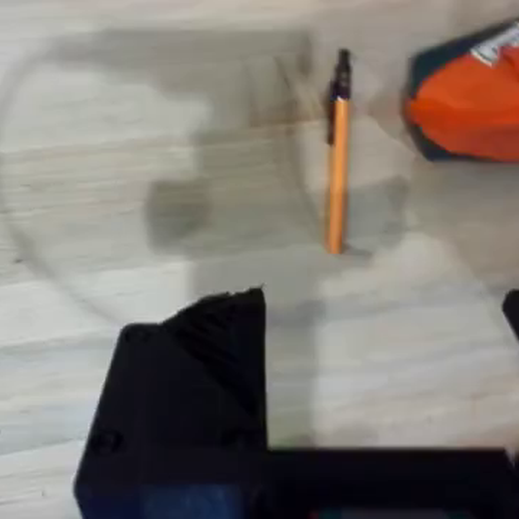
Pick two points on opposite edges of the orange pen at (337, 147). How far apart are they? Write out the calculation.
Actual size ≈ 14.6 cm
Edges: (334, 253), (341, 49)
Size in the image = √((341 - 334)² + (253 - 49)²) = 204 px
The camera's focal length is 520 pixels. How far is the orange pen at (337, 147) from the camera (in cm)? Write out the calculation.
Distance from the camera = focal length × actual size / size in the image = 520 × 14.6 / 204 = 37.2 cm
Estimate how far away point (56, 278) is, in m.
0.383
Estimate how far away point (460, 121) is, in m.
0.333
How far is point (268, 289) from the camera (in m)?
0.411
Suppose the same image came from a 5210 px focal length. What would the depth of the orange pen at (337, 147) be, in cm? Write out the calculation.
Distance from the camera = focal length × actual size / size in the image = 5210 × 14.6 / 204 = 372.9 cm
